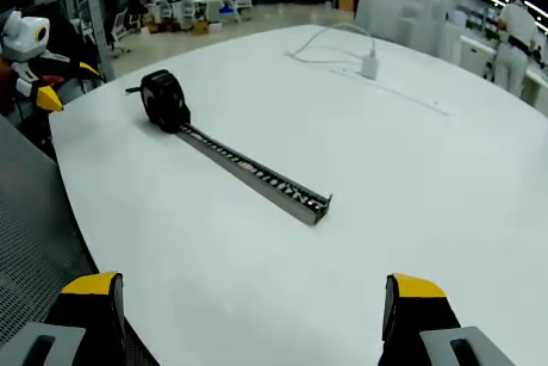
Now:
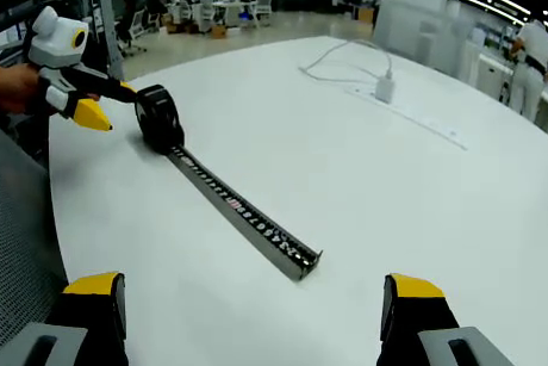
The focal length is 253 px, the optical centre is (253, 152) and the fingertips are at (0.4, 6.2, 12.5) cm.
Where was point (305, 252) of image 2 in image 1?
[317, 198]
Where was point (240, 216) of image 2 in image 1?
[252, 176]
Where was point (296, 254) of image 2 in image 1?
[308, 201]
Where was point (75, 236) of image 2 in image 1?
[93, 210]
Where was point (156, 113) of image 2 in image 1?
[164, 94]
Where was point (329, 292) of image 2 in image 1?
[339, 242]
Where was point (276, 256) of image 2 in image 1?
[290, 205]
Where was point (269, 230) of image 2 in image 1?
[282, 184]
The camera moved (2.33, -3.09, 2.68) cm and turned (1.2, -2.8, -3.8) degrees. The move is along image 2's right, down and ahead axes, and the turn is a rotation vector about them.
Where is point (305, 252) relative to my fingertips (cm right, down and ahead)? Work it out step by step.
Match in image 1: (317, 198)
Lens distortion: too large to triangulate
Depth by eye ≈ 19.9 cm
Right of the camera ≈ 4.4 cm
Down from the camera ≈ 8.5 cm
Offset = (right, down, depth) − fingertips = (4.4, 8.5, 19.9) − (0.4, 6.2, 12.5) = (4.0, 2.3, 7.4) cm
Between the fingers? no
